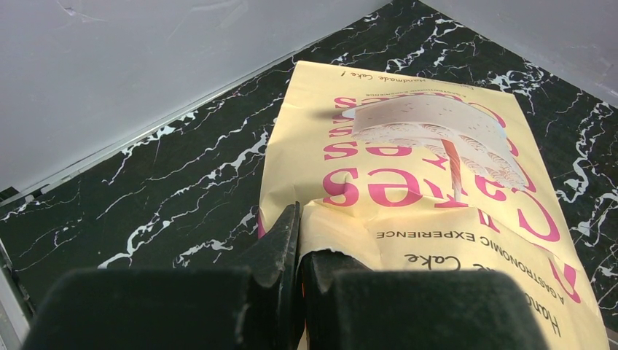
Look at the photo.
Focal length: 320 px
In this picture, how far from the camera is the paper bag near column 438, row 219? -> 12.6 centimetres
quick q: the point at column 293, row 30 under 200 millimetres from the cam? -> no
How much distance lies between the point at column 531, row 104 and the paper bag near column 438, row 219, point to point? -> 45.1 centimetres
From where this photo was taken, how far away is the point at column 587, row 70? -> 48.8 centimetres
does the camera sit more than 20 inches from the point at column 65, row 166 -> no
